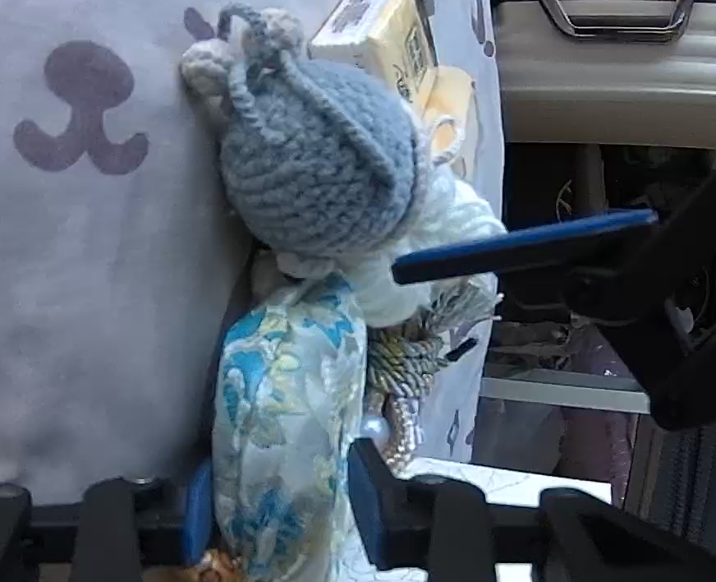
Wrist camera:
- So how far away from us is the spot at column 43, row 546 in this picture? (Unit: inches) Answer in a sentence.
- The spot at column 43, row 546 sits 3.1 in from the camera.
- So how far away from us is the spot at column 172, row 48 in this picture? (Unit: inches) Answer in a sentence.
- The spot at column 172, row 48 sits 5.4 in from the camera.
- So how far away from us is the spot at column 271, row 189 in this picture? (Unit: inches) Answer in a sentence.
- The spot at column 271, row 189 sits 5.6 in from the camera.
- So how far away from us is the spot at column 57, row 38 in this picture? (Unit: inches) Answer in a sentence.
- The spot at column 57, row 38 sits 4.1 in from the camera.
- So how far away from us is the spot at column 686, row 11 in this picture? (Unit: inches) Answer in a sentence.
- The spot at column 686, row 11 sits 17.2 in from the camera.
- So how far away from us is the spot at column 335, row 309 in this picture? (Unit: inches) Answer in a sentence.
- The spot at column 335, row 309 sits 6.3 in from the camera.
